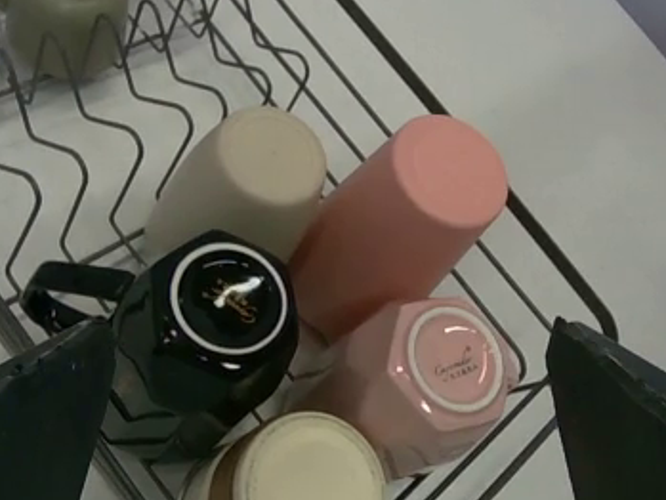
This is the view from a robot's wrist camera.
Q: Is it untrue that the black mug is not left of the pink cup seen at (420, 380)?
A. yes
B. no
A: A.
Q: If this photo were printed on clear film and viewed from the back, would the pink cup seen at (420, 380) be on the left or right of the black mug?
A. left
B. right
A: A.
Q: If the photo were flipped upside down, which of the pink tumbler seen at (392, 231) or the black mug would end up nearer the bottom edge?
A. the pink tumbler
B. the black mug
A: A.
Q: A lid slides in horizontally and hides the pink tumbler only after hiding the beige cup seen at (247, 184). From which side of the image does it enter: right or left?
A. right
B. left
A: B.
Q: If the pink tumbler started tipping sideways toward the beige cup seen at (247, 184), which side of the pink tumbler, right or left as the camera sees it, would need a brace?
A. left
B. right
A: A.
